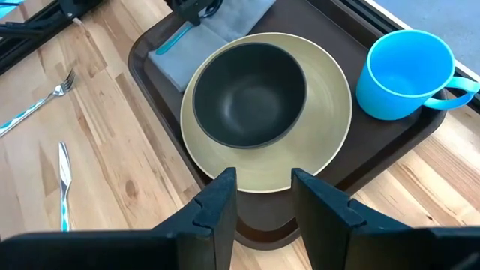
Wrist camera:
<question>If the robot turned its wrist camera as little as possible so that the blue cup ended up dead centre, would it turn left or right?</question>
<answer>Right</answer>
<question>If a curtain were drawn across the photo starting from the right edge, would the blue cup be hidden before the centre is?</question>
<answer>Yes</answer>
